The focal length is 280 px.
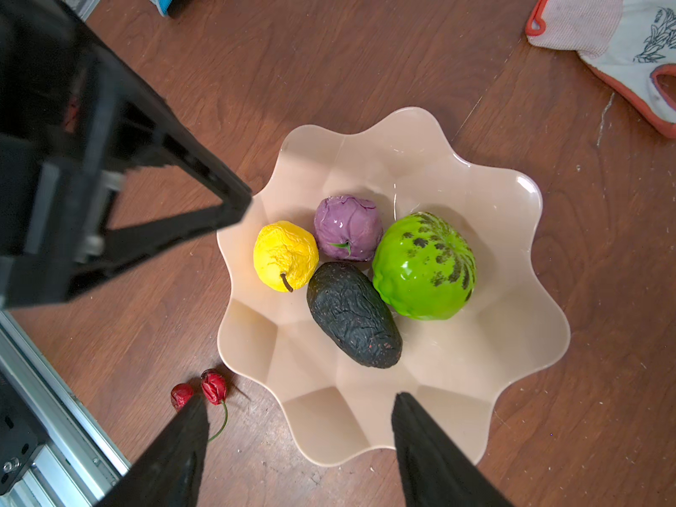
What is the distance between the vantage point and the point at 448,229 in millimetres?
225

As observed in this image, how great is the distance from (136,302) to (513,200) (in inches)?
14.46

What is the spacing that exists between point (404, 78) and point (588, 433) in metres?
0.337

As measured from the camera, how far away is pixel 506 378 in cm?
21.2

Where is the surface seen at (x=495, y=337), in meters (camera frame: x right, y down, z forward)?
(0.113, 0.057, 0.223)

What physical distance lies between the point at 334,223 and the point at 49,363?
14.35 inches

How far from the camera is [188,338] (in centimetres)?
28.3

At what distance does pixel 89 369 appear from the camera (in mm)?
284

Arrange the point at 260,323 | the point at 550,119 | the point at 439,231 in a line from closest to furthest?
the point at 439,231 → the point at 260,323 → the point at 550,119

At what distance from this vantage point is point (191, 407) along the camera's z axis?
0.082 meters

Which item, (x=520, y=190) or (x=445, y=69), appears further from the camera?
(x=445, y=69)

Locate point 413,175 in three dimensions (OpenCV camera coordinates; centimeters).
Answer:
(6.5, -6.4, 25.8)

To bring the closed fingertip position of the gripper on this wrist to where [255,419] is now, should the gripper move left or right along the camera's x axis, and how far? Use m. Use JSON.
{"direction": "left", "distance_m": 0.070}

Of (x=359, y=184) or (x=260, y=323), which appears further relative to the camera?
(x=359, y=184)

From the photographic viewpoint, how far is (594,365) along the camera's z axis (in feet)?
0.843

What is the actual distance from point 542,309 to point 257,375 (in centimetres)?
20.4

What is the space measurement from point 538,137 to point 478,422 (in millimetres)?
245

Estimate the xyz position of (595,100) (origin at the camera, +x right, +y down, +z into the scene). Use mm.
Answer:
(236, -132, 291)

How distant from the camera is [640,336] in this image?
0.259m

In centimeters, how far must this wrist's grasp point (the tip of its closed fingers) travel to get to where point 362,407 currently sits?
14.4

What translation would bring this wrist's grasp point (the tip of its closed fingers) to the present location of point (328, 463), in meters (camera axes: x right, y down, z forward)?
(0.003, 0.080, 0.095)

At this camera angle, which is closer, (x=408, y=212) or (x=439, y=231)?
(x=439, y=231)

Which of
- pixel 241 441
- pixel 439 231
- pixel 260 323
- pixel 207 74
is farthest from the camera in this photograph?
pixel 207 74

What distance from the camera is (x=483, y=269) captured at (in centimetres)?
24.3

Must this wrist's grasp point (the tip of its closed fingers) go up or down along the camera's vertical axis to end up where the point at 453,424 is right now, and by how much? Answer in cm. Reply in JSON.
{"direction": "down", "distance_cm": 5.8}

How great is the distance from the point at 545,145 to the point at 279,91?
0.899ft

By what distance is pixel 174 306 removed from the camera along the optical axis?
0.948 feet
